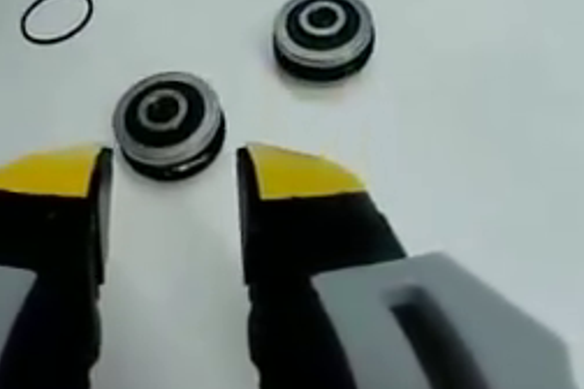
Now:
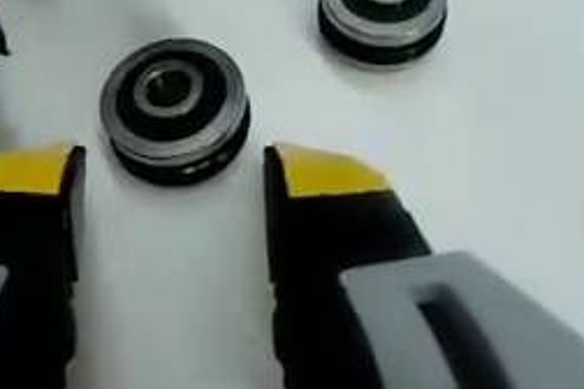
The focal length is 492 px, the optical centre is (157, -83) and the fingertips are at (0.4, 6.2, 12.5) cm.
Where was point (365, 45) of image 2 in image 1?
[307, 67]
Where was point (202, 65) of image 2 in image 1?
[186, 91]
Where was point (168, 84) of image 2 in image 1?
[162, 106]
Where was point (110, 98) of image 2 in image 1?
[119, 118]
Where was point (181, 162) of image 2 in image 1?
[175, 162]
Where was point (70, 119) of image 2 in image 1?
[88, 140]
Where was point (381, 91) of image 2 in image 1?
[323, 103]
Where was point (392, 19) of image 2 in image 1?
[328, 47]
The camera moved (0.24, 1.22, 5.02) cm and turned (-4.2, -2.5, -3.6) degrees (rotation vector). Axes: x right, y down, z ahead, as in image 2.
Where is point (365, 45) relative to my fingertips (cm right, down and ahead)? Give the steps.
Match in image 1: (307, 67)
Lens distortion: too large to triangulate
Depth by eye: about 13.2 cm
Right of the camera: about 6.1 cm
Down from the camera: about 3.7 cm
From the fingertips = (right, down, depth) - fingertips = (6.1, 3.7, 13.2) - (0.4, 6.2, 12.5) = (5.7, -2.5, 0.7) cm
Between the fingers? no
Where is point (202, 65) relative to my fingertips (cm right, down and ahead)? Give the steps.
Match in image 1: (186, 91)
Lens distortion: too large to triangulate
Depth by eye: about 13.4 cm
Right of the camera: about 1.3 cm
Down from the camera: about 4.2 cm
From the fingertips = (right, down, depth) - fingertips = (1.3, 4.2, 13.4) - (0.4, 6.2, 12.5) = (0.9, -2.0, 0.9) cm
Between the fingers? no
